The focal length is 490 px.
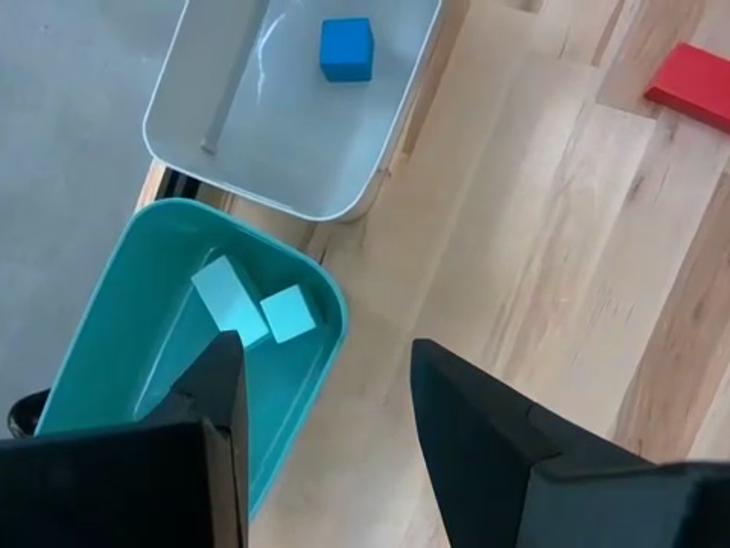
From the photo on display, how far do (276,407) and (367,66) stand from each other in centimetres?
23.5

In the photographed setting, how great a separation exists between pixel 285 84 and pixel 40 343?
140.5 cm

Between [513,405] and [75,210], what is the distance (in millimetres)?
1565

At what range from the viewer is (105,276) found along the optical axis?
0.279m

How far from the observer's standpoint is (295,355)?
33.8 centimetres

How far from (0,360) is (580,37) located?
1.679 meters

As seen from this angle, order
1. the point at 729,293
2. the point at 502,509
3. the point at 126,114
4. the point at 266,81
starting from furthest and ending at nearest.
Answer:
the point at 126,114 → the point at 266,81 → the point at 729,293 → the point at 502,509

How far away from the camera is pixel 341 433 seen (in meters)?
0.334

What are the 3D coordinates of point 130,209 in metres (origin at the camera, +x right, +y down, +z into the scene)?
(-0.666, -0.183, 1.342)

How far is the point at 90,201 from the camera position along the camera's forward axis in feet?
4.450

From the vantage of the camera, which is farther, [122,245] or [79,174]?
[79,174]

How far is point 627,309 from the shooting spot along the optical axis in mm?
314

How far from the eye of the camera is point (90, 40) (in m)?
1.366

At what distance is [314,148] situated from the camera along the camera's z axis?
34.3 centimetres

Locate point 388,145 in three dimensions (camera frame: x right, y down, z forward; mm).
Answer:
(13, -76, 294)

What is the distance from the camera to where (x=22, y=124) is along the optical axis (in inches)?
54.74

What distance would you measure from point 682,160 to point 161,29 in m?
1.418

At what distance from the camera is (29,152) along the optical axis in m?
1.386

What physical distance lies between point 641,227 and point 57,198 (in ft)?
4.983

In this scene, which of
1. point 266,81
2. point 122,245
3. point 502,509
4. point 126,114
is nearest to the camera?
point 502,509

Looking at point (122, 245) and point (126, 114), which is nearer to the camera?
point (122, 245)

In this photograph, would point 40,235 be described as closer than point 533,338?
No

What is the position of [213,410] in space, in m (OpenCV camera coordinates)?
(-0.021, 0.019, 0.066)
